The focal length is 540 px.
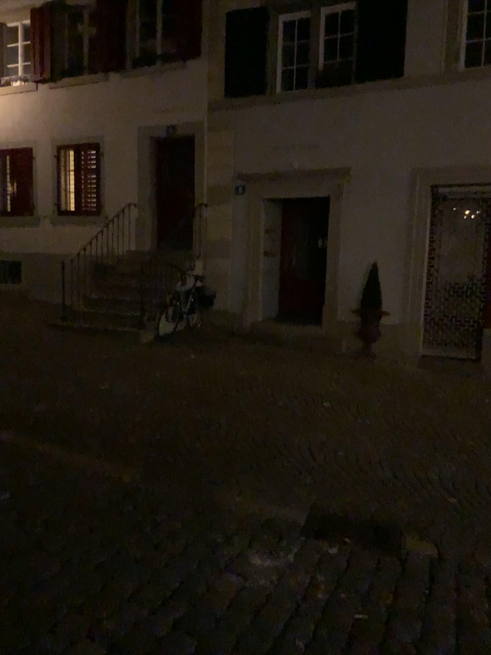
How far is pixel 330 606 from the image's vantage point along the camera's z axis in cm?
239

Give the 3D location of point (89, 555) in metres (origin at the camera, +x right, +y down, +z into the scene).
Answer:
(-0.73, 1.11, 2.57)

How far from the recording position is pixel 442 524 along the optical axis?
11.0 feet

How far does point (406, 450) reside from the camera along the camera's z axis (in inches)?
181

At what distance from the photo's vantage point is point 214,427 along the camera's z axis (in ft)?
15.7

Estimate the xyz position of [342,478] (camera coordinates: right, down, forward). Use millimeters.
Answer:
(709, 1141, 3928)

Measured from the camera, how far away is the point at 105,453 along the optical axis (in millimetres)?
3957

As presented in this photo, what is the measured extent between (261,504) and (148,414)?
1.89 meters

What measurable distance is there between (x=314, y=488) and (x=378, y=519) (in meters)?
0.50

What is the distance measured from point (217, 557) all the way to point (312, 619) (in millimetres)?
596

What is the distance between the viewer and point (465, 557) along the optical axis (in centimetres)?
298

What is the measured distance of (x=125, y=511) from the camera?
3072 mm

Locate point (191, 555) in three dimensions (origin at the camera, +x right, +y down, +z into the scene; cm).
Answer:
(-26, 116, 269)

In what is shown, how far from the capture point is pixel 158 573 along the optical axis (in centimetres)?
249

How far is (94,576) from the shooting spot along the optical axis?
2408 mm
